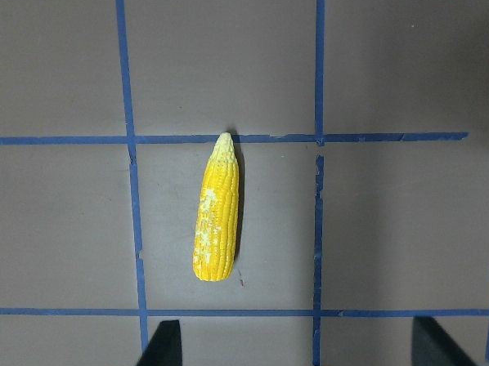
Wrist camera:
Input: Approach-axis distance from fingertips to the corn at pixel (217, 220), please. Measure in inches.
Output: 11.9 in
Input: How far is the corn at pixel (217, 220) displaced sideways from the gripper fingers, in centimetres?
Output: 7.0 cm to the left
